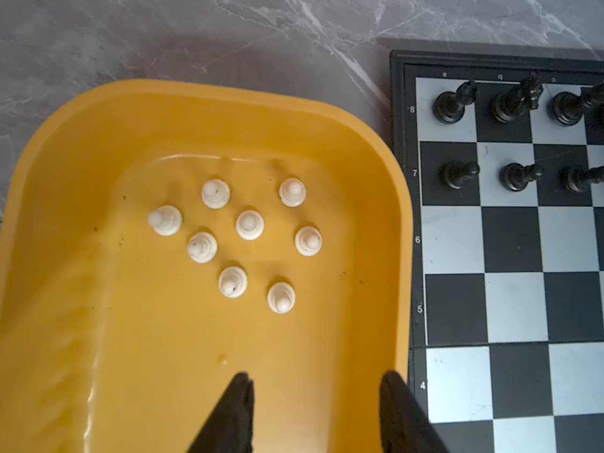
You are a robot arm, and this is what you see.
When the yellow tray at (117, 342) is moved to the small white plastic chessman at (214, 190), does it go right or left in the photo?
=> Right
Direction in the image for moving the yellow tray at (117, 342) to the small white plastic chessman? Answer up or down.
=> Up
